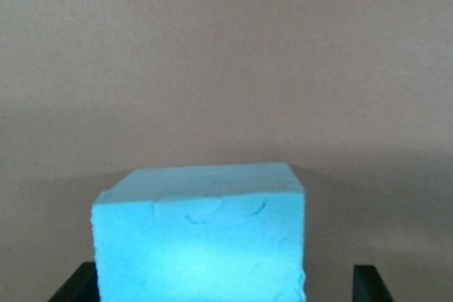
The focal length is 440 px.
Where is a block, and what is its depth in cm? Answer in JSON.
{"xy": [200, 245], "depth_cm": 12.2}
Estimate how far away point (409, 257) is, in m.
0.185
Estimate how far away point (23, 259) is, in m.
0.177
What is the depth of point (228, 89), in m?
0.176
